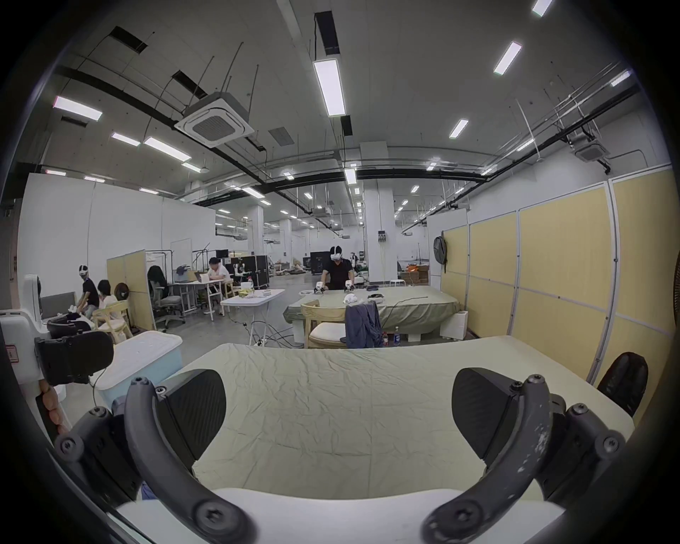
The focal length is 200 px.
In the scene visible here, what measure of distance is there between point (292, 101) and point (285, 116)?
71.9cm

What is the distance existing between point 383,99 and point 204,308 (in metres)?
7.162

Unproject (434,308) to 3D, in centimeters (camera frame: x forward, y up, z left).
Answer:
(201.6, -38.8, -103.0)

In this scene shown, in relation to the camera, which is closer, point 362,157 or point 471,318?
point 471,318

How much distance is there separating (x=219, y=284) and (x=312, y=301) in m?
2.892

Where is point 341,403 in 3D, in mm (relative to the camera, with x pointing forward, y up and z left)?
(670, -503, -7)

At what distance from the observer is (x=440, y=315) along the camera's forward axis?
2.015 meters

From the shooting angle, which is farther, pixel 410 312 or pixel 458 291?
pixel 458 291

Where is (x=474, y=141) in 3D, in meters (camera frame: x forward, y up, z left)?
(5.407, 4.990, -5.102)

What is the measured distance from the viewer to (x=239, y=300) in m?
1.670

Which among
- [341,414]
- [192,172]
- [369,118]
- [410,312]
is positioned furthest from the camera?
[192,172]

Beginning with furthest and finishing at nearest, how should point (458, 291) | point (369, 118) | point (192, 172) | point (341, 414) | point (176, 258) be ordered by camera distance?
point (192, 172)
point (369, 118)
point (176, 258)
point (458, 291)
point (341, 414)

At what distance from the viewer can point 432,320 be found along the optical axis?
80.00 inches

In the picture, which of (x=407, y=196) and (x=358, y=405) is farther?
(x=407, y=196)

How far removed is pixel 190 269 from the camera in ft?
12.440

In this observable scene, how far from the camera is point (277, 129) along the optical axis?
519.9cm

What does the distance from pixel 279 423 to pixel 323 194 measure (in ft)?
29.277

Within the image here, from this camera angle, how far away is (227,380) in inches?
30.92

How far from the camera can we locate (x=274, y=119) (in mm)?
4648

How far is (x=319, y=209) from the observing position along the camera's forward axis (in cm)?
854.3

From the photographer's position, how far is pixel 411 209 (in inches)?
329.42

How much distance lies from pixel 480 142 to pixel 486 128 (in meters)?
1.014

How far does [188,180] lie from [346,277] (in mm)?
8888
